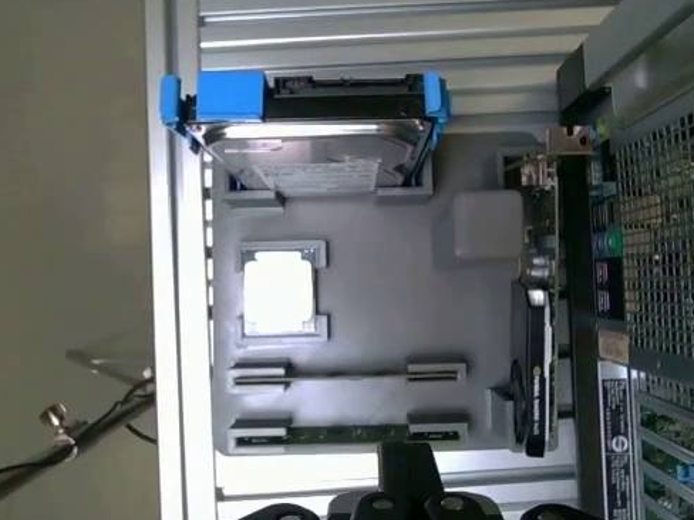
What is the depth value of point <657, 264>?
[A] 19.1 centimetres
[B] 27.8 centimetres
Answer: B
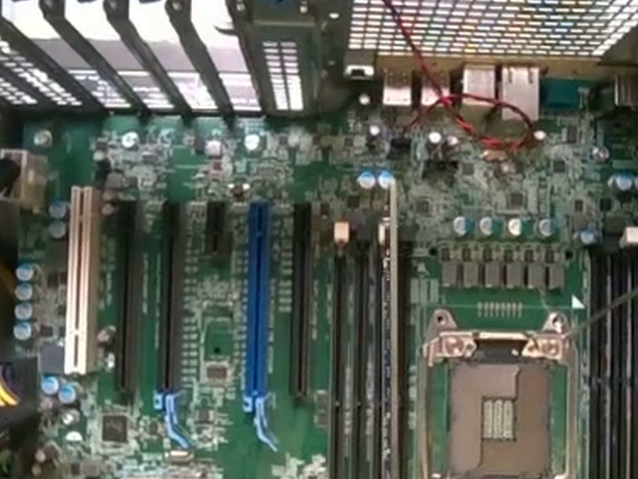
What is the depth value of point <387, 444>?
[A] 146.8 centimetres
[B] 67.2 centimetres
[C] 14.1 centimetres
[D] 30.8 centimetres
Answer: D
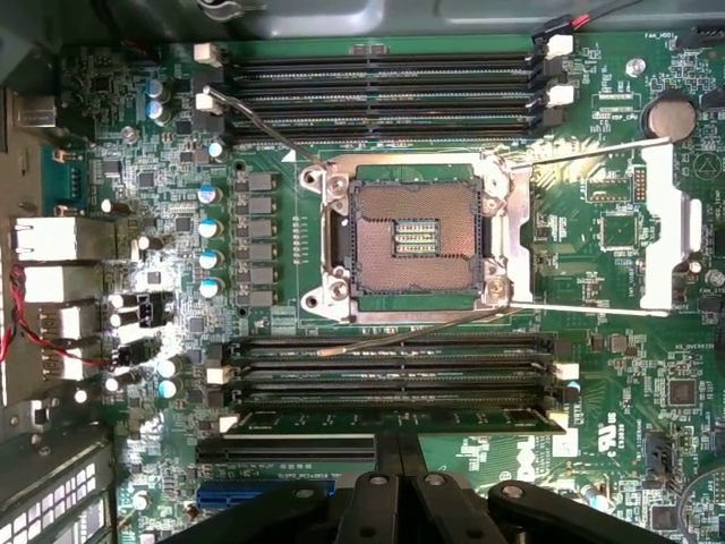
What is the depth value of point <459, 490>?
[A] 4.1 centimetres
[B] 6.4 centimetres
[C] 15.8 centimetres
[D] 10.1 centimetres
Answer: D
